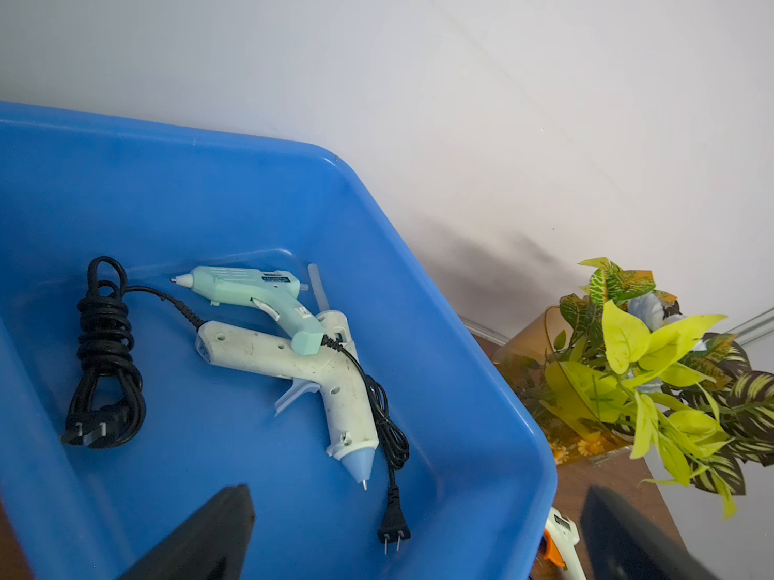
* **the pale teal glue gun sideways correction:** left 17 cm
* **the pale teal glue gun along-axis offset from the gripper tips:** 23 cm
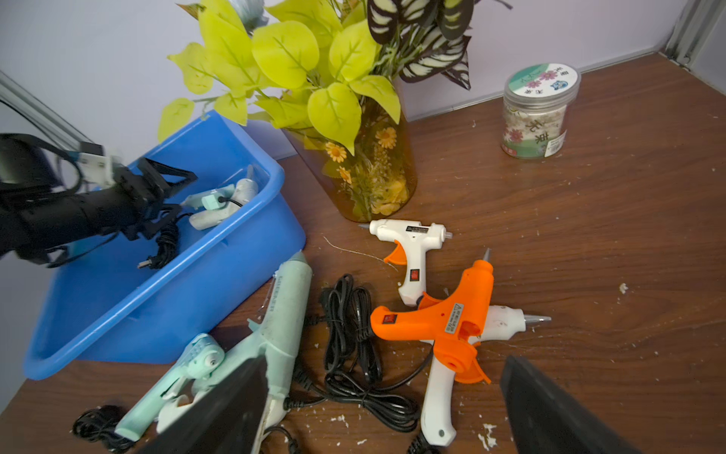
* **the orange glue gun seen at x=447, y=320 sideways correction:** right 6 cm
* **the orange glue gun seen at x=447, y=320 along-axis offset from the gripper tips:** 11 cm
